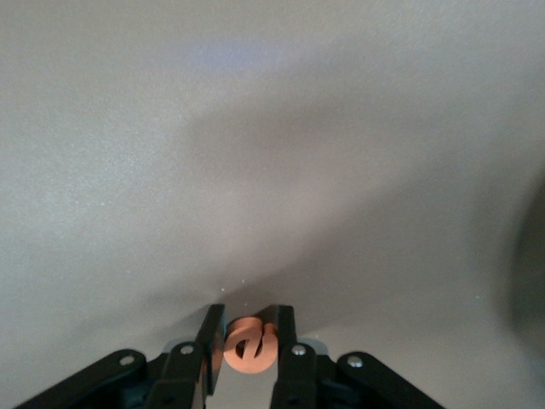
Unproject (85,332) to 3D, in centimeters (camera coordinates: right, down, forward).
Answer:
(-9.3, 6.2, 16.1)

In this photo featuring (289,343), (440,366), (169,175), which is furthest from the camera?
(440,366)

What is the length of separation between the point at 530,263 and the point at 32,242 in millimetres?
238

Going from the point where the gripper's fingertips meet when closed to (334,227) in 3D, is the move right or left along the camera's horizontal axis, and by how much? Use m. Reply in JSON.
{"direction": "right", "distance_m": 0.039}

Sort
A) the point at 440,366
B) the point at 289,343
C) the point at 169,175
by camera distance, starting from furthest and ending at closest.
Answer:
the point at 440,366 → the point at 169,175 → the point at 289,343

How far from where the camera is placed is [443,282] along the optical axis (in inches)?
6.36

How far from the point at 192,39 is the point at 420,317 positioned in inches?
6.60

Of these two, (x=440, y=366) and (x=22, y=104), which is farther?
(x=440, y=366)

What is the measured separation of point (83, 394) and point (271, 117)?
0.388 feet

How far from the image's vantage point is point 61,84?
0.138 metres

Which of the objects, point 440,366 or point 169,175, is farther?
point 440,366

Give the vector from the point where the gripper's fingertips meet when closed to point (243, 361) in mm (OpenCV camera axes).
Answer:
(-3, 11, -15)

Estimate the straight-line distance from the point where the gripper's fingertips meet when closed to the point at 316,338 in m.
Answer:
0.033

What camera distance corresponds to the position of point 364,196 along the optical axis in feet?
0.497

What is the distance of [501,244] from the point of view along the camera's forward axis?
15.8cm

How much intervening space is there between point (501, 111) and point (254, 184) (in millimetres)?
115

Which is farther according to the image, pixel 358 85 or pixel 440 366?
pixel 440 366

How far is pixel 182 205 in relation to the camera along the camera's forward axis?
0.491 feet

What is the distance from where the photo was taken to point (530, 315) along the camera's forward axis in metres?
0.167

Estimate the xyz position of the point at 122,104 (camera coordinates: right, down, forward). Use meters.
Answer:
(-0.065, -0.043, 0.140)

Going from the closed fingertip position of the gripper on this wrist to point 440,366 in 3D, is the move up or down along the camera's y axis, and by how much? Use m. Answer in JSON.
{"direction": "down", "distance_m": 0.025}

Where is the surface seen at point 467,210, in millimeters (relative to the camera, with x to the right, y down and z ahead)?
(91, 2, 155)

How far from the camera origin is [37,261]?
15.3 cm

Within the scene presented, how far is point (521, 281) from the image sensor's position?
0.163 meters

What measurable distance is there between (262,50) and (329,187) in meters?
0.065

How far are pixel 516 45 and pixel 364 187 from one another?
0.290 feet

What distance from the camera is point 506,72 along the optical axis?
14.3 centimetres
